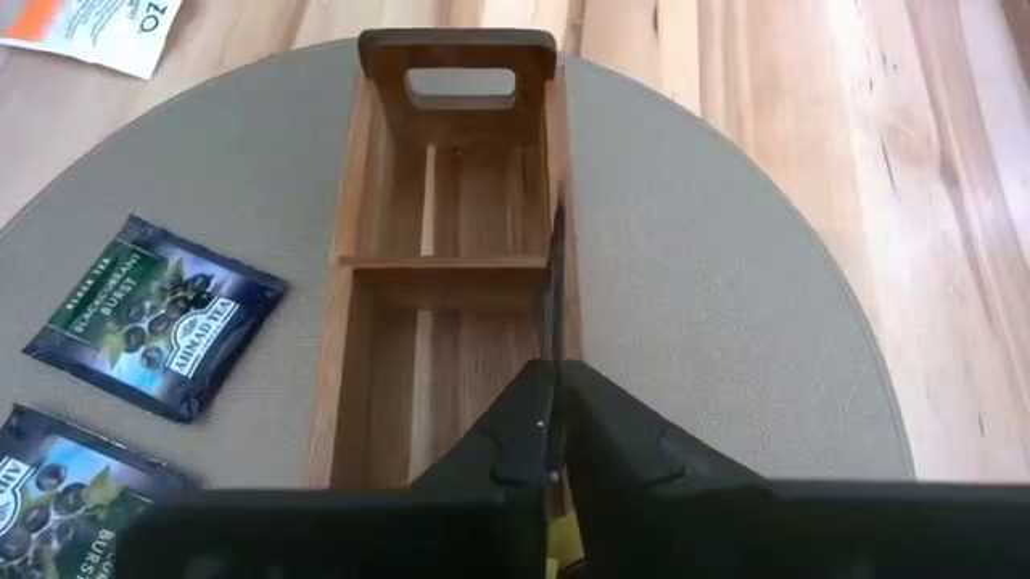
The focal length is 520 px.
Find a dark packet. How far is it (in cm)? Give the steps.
Pixel: (152, 328)
Opposite edges: (119, 396), (189, 243)
Span in the image = √((189 - 119)² + (396 - 243)²) = 168 px
Physical span ≈ 6.5 cm
Distance from the camera = focal length × physical span / span in the image = 520 × 6.5 / 168 = 20.1 cm
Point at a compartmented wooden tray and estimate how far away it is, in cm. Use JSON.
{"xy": [456, 185], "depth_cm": 22.3}
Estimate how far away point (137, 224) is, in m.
0.219
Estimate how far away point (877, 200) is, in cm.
23.4
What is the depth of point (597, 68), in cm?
25.8
